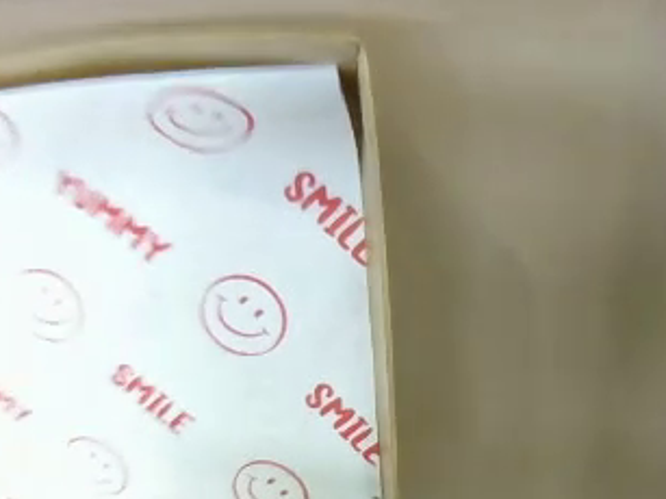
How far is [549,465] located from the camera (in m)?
0.16

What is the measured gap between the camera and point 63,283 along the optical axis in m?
0.16

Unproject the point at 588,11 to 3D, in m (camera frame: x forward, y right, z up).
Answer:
(0.128, 0.043, 0.042)

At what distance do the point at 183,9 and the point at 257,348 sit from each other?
0.220 ft

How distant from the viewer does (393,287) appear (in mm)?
151

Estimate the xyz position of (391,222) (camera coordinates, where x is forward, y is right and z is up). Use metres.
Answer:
(0.147, 0.011, 0.005)

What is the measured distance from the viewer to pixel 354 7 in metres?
0.14

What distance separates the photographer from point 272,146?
0.452 ft

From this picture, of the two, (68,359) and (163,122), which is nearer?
(163,122)

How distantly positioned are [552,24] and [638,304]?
0.181 feet

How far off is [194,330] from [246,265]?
1.9 cm

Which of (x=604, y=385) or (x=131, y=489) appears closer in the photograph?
(x=604, y=385)

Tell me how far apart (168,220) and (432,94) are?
54 mm

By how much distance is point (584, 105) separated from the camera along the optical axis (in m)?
0.13

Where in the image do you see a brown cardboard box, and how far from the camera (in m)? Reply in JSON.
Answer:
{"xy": [369, 252], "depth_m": 0.141}

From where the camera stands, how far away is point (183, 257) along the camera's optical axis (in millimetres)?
150

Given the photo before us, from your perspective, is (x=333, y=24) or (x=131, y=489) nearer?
(x=333, y=24)

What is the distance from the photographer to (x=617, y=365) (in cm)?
14.7
